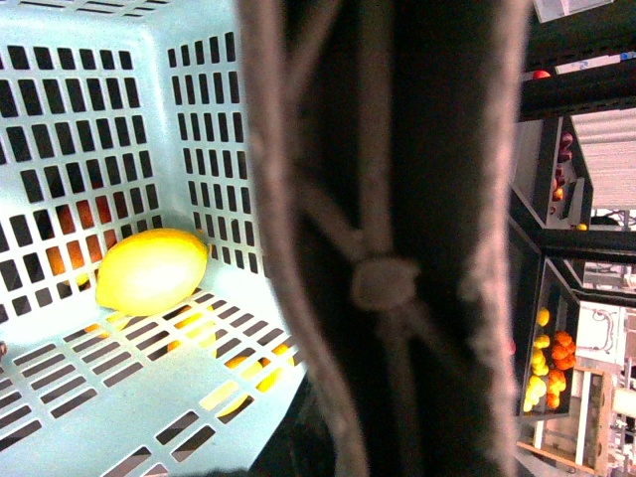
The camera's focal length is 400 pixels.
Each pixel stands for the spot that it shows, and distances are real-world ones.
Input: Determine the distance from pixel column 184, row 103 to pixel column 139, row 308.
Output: approximately 156 millimetres
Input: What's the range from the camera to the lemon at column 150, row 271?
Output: approximately 292 millimetres
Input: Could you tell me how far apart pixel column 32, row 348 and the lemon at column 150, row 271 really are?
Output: approximately 93 millimetres
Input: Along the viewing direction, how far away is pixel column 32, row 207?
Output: approximately 257 millimetres
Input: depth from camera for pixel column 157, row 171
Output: approximately 317 millimetres
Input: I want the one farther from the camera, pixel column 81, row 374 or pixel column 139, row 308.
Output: pixel column 139, row 308
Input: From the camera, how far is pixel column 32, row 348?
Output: approximately 273 millimetres
